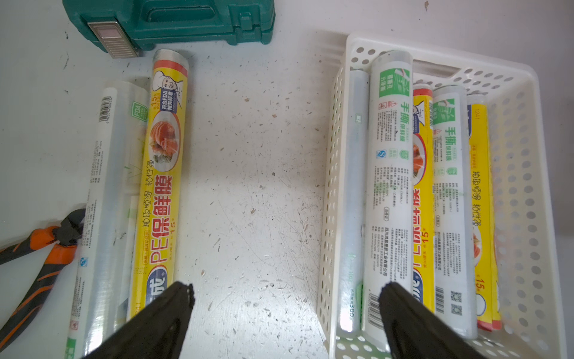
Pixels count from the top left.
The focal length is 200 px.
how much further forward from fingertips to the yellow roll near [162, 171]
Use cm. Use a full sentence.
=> The along-axis distance from the fingertips to the yellow roll near [162, 171] works out to 14.5 centimetres.
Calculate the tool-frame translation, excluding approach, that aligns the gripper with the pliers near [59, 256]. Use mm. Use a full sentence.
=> The sideways and vertical offset from the gripper's axis to the pliers near [59, 256] is 252 millimetres left and 84 millimetres down.
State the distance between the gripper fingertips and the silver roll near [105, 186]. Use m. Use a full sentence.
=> From the end effector fingertips to the silver roll near [105, 186] it is 0.226 metres.
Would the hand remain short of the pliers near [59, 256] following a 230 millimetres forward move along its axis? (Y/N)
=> N
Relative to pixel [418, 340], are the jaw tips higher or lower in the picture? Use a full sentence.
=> In the picture, the jaw tips appear higher than pixel [418, 340].
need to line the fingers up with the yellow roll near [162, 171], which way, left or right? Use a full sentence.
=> To center on the yellow roll near [162, 171], the arm must translate left.
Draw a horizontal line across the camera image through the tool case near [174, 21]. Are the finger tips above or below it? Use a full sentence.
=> The finger tips appear below the tool case near [174, 21] in the camera image.
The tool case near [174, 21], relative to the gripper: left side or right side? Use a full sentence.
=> Relative to my fingers, the tool case near [174, 21] is on my left.
